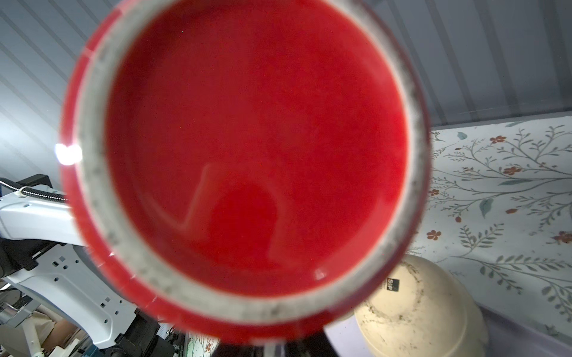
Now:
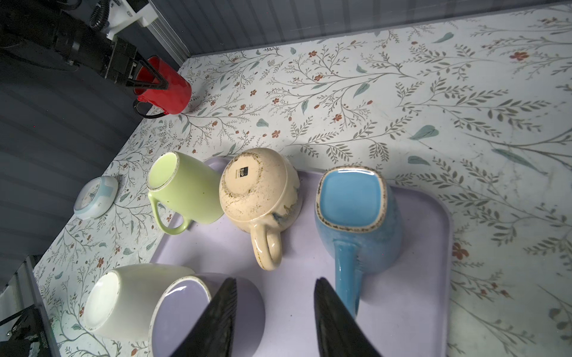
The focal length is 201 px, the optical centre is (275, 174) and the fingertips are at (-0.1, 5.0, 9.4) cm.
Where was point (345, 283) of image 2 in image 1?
out of view
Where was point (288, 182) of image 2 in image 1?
[468, 329]
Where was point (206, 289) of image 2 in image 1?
out of view
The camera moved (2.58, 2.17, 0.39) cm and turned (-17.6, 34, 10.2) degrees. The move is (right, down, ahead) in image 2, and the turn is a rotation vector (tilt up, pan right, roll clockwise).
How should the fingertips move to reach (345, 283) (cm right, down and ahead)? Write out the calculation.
Match in image 1: out of view, so can't triangulate
Depth by eye ≈ 15.3 cm
Right of the camera ≈ 5.3 cm
Down from the camera ≈ 7.8 cm
Offset = (right, down, depth) - fingertips = (5.3, 7.8, 15.3) - (-0.1, 5.0, 9.4) = (5.4, 2.8, 5.9) cm
Would the fingertips close on that exact spot? no
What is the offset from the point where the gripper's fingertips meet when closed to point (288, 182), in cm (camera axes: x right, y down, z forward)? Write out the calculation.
Match in image 1: (468, 329)
Lens distortion: small, but non-square pixels can throw off triangulation
Depth by eye ≈ 22.2 cm
Right of the camera = (x - centre x) · depth / focal length = (288 - 275) · 22.2 / 201 = 1.4 cm
Down from the camera = (y - centre y) · depth / focal length = (182 - 174) · 22.2 / 201 = 0.9 cm
Offset = (right, down, depth) - fingertips = (1.4, 0.9, 22.2) - (-0.1, 5.0, 9.4) = (1.5, -4.1, 12.8) cm
Would the fingertips close on that exact spot? no
